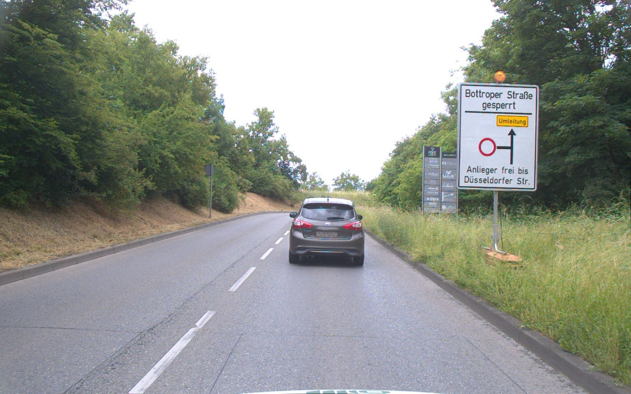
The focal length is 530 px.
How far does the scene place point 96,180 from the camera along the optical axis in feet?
60.1

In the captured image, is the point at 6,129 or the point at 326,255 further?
the point at 6,129

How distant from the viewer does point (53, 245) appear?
1333 centimetres

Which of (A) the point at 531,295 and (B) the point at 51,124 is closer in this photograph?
(A) the point at 531,295

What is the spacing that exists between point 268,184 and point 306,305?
5313 centimetres

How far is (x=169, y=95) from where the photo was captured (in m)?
24.5

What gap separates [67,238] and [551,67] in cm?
1660

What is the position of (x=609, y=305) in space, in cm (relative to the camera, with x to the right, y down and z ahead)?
(265, 97, 486)

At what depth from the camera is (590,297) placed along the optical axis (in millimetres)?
5300

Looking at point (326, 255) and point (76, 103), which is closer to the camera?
point (326, 255)

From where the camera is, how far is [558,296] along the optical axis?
565 cm

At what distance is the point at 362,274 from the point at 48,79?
9882mm

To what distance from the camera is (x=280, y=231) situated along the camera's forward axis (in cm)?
2440

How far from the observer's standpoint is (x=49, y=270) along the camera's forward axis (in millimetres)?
9871

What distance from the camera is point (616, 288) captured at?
4.96 m

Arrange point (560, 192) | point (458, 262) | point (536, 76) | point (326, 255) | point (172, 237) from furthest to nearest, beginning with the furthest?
point (560, 192) → point (536, 76) → point (172, 237) → point (326, 255) → point (458, 262)

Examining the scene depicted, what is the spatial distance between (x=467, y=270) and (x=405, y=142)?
28.4 metres

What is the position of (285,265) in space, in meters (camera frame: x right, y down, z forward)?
(-0.80, 1.55, 11.99)

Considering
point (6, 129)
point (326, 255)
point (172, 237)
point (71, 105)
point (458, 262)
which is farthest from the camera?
point (172, 237)

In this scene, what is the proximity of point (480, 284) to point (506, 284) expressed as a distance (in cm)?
74

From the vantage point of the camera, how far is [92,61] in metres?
15.4

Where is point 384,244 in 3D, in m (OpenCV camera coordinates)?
(2.20, 1.68, 18.34)

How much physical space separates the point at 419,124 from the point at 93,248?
29.9 m
